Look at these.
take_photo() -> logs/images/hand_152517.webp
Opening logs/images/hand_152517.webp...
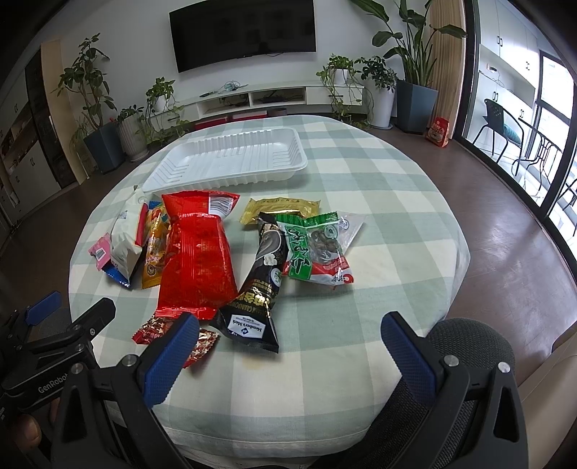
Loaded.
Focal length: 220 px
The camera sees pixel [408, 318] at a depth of 168 mm.
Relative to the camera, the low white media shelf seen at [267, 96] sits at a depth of 1717 mm.
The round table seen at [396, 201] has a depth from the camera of 276 mm.
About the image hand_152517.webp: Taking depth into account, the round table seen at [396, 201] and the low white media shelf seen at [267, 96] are 2034 mm apart.
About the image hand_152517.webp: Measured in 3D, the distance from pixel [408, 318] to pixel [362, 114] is 2278 mm.
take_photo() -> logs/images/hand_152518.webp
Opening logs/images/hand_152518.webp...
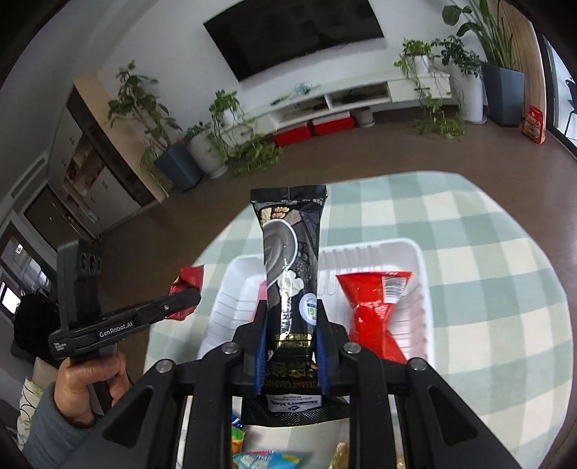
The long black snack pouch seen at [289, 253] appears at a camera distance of 113 mm.
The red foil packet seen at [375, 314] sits 175 mm from the camera.
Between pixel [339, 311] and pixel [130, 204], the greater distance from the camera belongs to pixel [130, 204].
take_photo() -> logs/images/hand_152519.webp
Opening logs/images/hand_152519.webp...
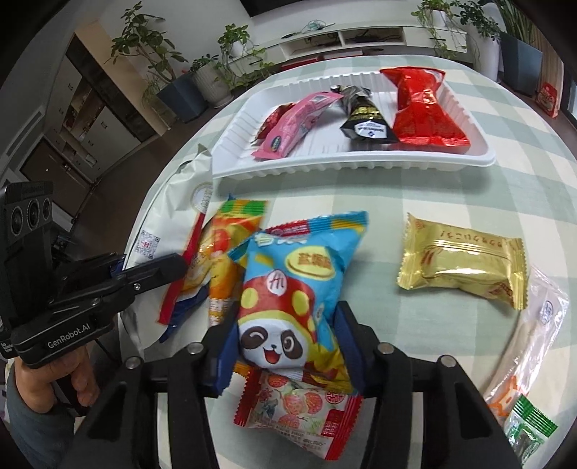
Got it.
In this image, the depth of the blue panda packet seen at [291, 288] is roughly 91 mm.
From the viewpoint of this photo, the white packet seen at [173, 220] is 142 mm away.
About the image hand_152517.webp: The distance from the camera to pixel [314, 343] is 163 mm.
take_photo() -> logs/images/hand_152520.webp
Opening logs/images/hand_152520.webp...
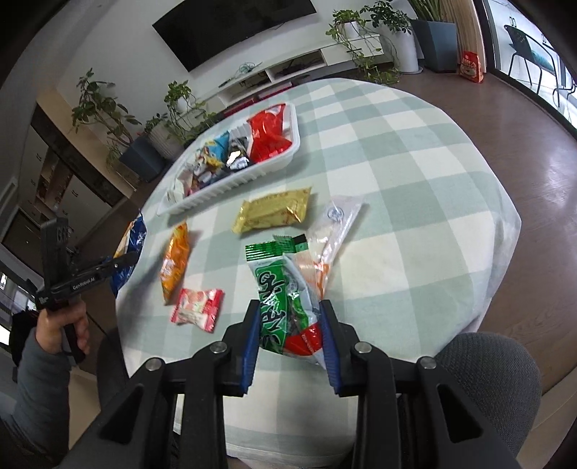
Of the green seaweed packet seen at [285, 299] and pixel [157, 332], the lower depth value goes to the green seaweed packet seen at [285, 299].
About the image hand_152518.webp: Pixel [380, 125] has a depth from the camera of 1478 mm.
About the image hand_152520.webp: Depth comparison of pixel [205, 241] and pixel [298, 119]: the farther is pixel [298, 119].
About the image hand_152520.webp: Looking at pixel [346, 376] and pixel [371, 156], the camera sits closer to pixel [346, 376].
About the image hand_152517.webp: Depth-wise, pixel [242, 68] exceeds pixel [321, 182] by 1219 mm.
